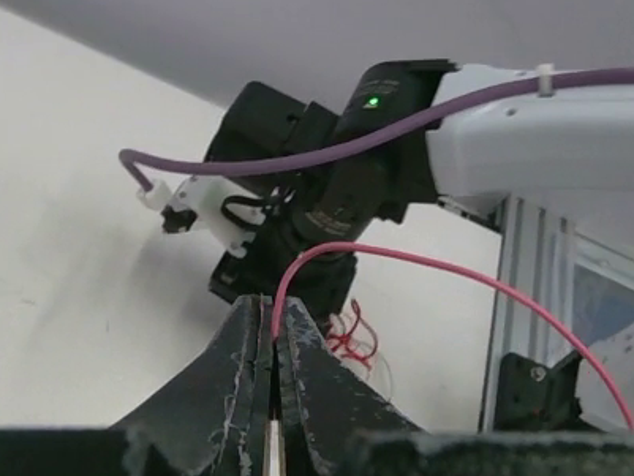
[request] Distance of the point at <291, 361> from the lens? Roughly is fine.
[reply] 10 centimetres
[request] The point at <617, 103> or the point at <267, 35>, which one's closer?
[reply] the point at <617, 103>
[request] Which is the more faraway one, the point at <535, 460> or the point at <226, 79>?
[reply] the point at <226, 79>
[request] Which sits closer to the camera, the point at <46, 181> or the point at <19, 468>, in this frame?
[reply] the point at <19, 468>
[request] Estimate the real-world distance between the point at <226, 79> and the point at <291, 361>. Roughly is fine.
[reply] 72 centimetres
